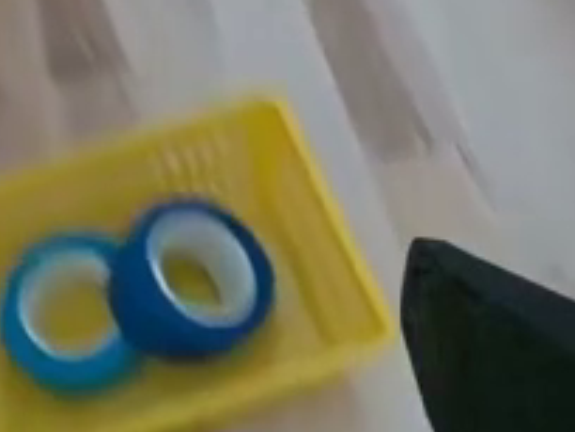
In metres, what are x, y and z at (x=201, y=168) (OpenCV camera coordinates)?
(-0.036, -0.020, 0.382)

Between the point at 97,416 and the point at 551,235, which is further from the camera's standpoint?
the point at 551,235

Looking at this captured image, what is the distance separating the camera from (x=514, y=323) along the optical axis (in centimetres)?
9.1

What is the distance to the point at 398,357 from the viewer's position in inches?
14.90

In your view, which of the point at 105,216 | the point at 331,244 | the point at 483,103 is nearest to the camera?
the point at 331,244

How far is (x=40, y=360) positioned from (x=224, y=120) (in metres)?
0.118

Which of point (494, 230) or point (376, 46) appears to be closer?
point (494, 230)

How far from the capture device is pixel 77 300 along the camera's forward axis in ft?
1.227

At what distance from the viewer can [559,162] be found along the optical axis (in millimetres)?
416

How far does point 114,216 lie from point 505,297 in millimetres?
304

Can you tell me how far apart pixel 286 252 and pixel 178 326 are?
0.231 feet

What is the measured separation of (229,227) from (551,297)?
0.274 metres

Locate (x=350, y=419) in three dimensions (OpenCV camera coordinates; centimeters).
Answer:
(2.1, 7.6, 36.8)

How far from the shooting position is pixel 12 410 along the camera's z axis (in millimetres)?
353

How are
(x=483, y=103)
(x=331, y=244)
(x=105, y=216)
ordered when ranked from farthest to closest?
(x=483, y=103)
(x=105, y=216)
(x=331, y=244)

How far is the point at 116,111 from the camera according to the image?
17.02 inches

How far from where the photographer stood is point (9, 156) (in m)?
0.421

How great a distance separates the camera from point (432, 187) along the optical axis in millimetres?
412

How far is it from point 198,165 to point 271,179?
32 mm

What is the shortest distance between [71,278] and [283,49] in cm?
15.6

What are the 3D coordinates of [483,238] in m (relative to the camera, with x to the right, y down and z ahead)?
(0.076, 0.008, 0.401)

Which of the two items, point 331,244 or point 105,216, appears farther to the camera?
point 105,216

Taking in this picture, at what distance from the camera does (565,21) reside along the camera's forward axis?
449 millimetres
